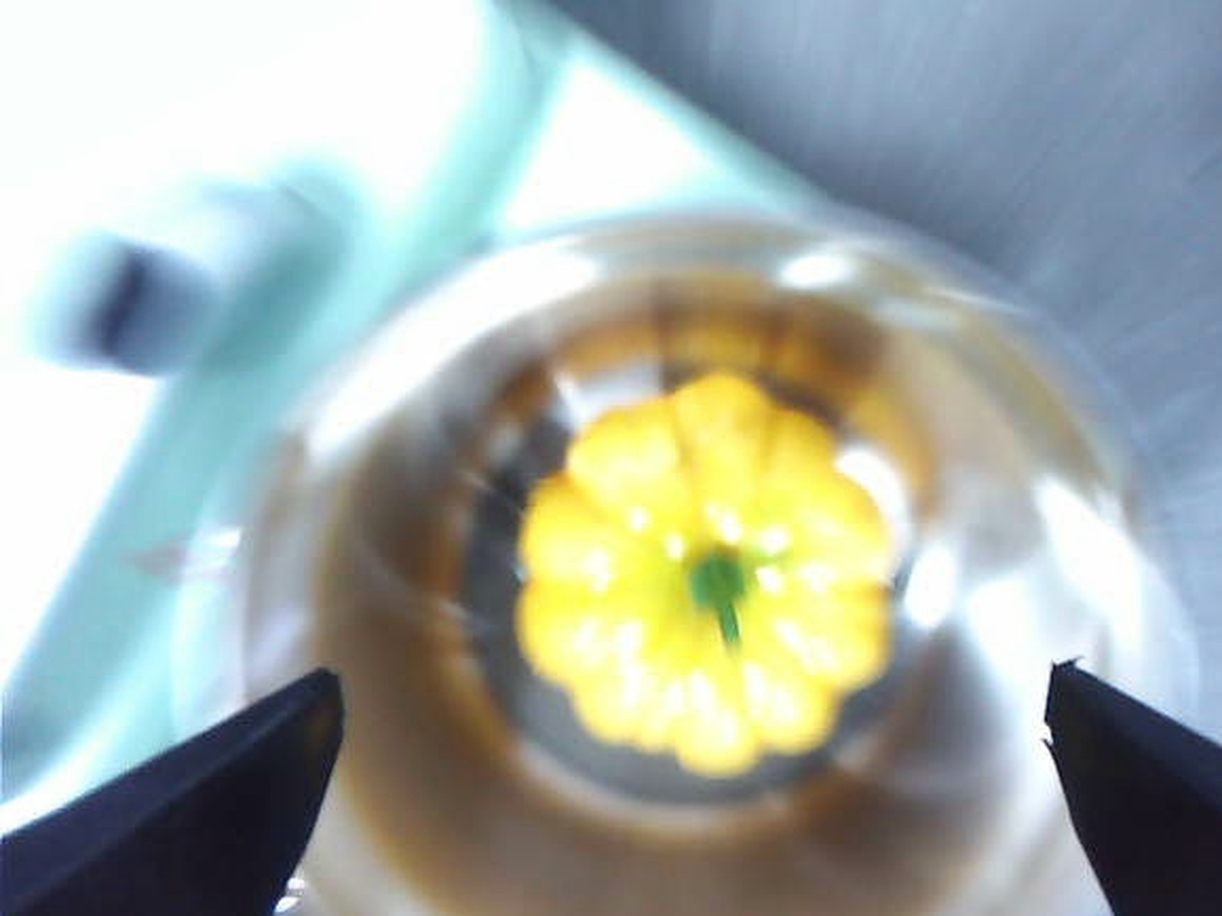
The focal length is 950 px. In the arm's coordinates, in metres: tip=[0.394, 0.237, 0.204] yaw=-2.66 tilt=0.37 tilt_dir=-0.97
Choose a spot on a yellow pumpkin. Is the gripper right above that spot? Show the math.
Yellow pumpkin: at (710, 579)
Where the gripper would land: (710, 616)
Error right in the picture ≈ 0.001 m
Error up in the picture ≈ 0.008 m
Picture right, in the arm's axes = (cos(yaw), sin(yaw)) = (cos(-2.66), sin(-2.66)) = (-0.886, -0.463)
Picture up, in the arm's axes = (-sin(yaw), cos(yaw)) = (0.463, -0.886)
Move = error right · picture right + error up · picture up = 0.001 · (-0.886, -0.463) + 0.008 · (0.463, -0.886) = (0.003, -0.008) m
New position = tip + move = (0.394, 0.237) + (0.003, -0.008) = (0.397, 0.229) m
Length of the move = √(0.003² + (-0.008)²) = 0.009 m
Lined up (within 0.02 m)? 0.009 < 0.02, so yes
